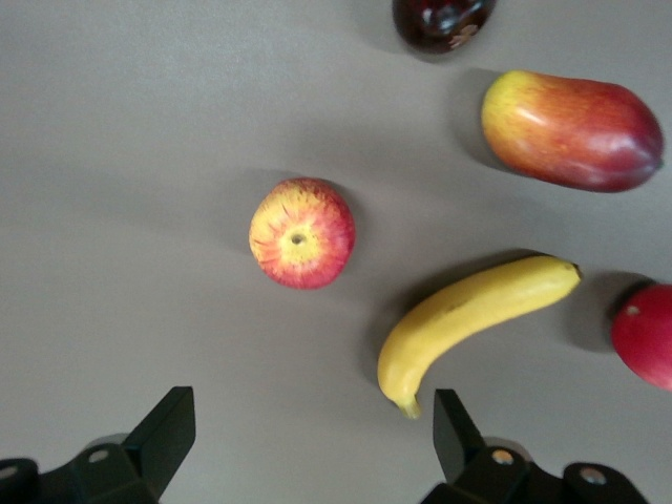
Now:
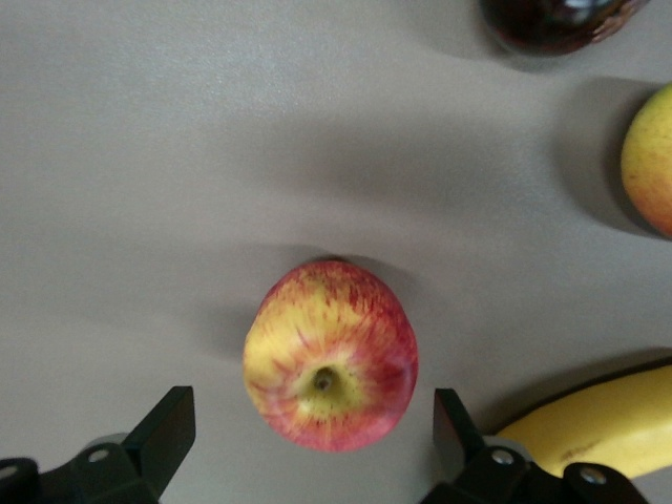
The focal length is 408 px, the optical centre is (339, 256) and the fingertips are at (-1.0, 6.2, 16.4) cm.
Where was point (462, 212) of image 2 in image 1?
[390, 153]
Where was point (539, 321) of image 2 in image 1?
[439, 230]
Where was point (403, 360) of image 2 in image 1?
[344, 228]
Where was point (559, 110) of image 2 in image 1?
[450, 89]
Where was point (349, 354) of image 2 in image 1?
[312, 221]
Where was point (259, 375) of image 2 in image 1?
[260, 233]
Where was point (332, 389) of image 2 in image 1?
[302, 244]
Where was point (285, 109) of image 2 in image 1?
[278, 80]
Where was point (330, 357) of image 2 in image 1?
[301, 222]
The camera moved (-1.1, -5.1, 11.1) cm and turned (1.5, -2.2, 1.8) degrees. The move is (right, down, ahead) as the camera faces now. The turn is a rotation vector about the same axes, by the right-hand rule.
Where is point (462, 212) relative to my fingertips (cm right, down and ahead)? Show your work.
Same point in image 1: (390, 153)
Lens distortion: small
Without the rotation = (390, 153) rotated by (-1.5, 2.2, -1.8) degrees = (403, 162)
Shift in x = 403 - 462 = -59 px
Pixels from centre = 403 - 339 = 64 px
Depth = (focal length · move right - pixels from centre · move ahead) / shift = (408 · (-1.1) - 64 · 11.1) / (-59) = (-448.8 - 710.4) / (-59) = -1159.2 / (-59) = 19.6 cm
Right of the camera = (x - centre x) · depth / focal length = (462 - 339) · 19.6 / 408 = 5.9 cm
Down from the camera = (y - centre y) · depth / focal length = (212 - 256) · 19.6 / 408 = -2.1 cm
From the fingertips = (right, down, depth) - fingertips = (5.9, -2.1, 19.6) - (-1.0, 6.2, 16.4) = (6.9, -8.3, 3.2) cm
Between the fingers? no
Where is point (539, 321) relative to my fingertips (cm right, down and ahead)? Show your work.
Same point in image 1: (439, 230)
Lens distortion: small
Without the rotation = (439, 230) rotated by (-1.5, 2.2, -1.8) degrees = (455, 237)
Shift in x = 455 - 539 = -84 px
Pixels from centre = 455 - 339 = 116 px
Depth = (focal length · move right - pixels from centre · move ahead) / shift = (408 · (-1.1) - 116 · 11.1) / (-84) = (-448.8 - 1287.6) / (-84) = -1736.4 / (-84) = 20.7 cm
Right of the camera = (x - centre x) · depth / focal length = (539 - 339) · 20.7 / 408 = 10.1 cm
Down from the camera = (y - centre y) · depth / focal length = (321 - 256) · 20.7 / 408 = 3.3 cm
From the fingertips = (right, down, depth) - fingertips = (10.1, 3.3, 20.7) - (-1.0, 6.2, 16.4) = (11.1, -2.9, 4.3) cm
Between the fingers? no
